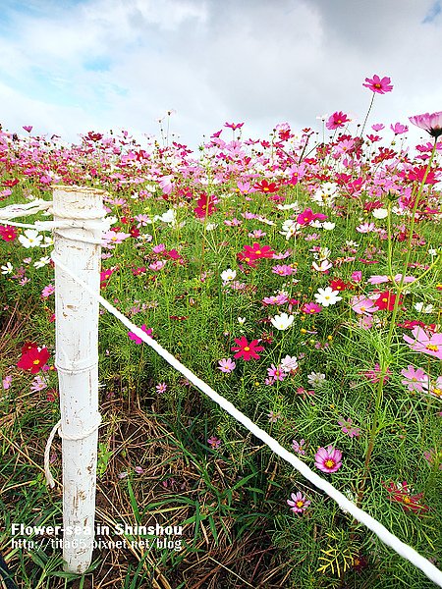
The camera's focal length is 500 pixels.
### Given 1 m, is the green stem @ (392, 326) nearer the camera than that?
yes

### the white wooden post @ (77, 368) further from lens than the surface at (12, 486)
no

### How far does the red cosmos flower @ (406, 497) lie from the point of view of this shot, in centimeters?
The camera is separated from the red cosmos flower @ (406, 497) by 79 cm.

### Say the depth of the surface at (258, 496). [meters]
The surface at (258, 496) lies at roughly 1.05 m from the camera.

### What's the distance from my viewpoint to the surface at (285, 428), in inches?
The surface at (285, 428) lies at roughly 40 in from the camera.

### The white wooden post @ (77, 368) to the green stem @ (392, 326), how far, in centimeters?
The green stem @ (392, 326) lies at a distance from the white wooden post @ (77, 368) of about 49 cm.

